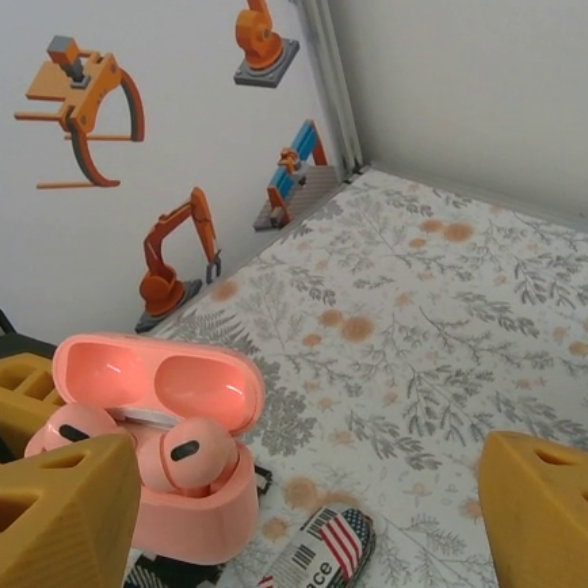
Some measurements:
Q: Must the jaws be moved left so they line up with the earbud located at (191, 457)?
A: yes
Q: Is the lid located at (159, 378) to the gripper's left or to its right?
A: left
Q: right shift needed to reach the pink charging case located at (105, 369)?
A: no
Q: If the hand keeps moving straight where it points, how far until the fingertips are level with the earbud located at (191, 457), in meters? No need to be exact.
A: 0.02 meters
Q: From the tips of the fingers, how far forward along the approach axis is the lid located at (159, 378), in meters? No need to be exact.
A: 0.04 meters
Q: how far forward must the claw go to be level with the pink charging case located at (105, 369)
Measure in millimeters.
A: 45 millimeters
